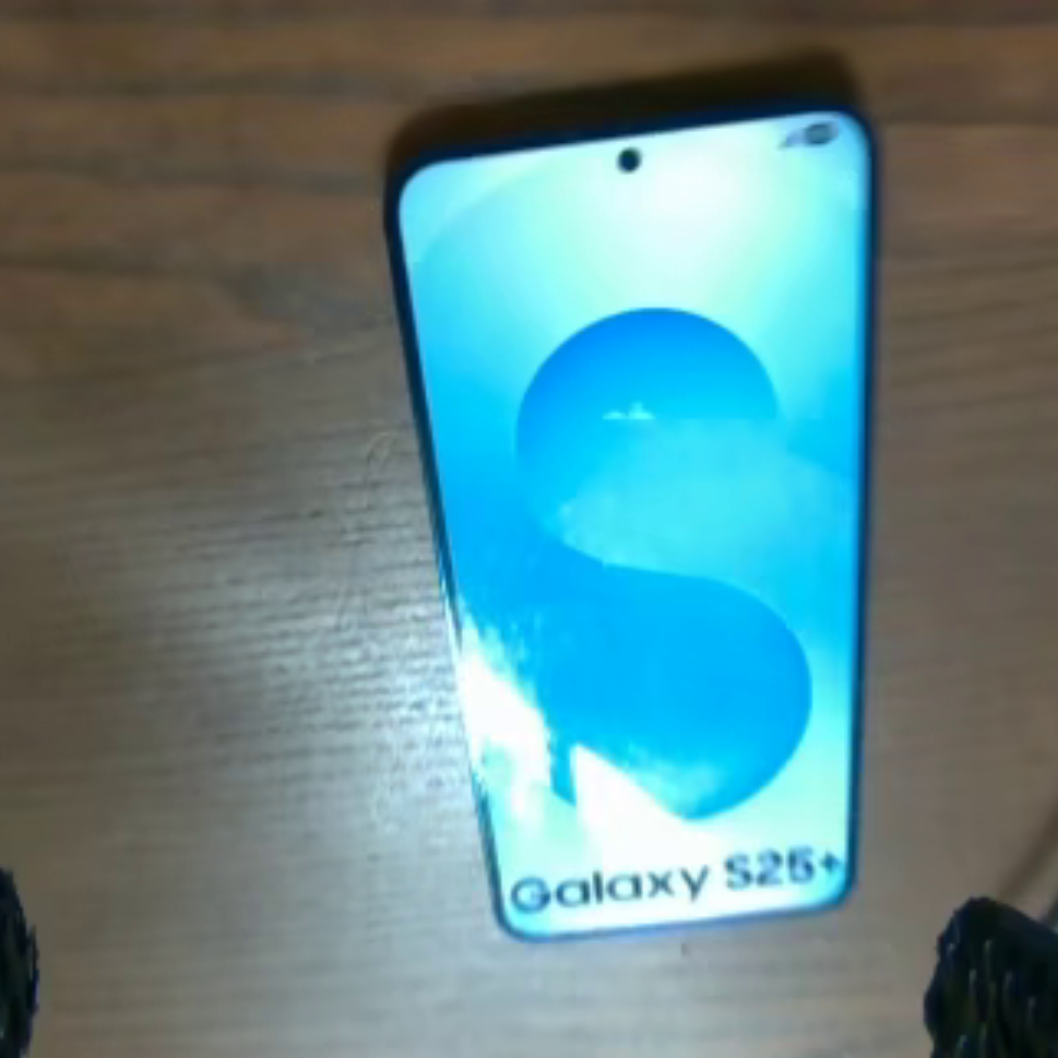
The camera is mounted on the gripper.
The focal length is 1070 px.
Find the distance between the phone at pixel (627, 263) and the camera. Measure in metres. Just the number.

0.168

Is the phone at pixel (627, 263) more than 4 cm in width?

yes

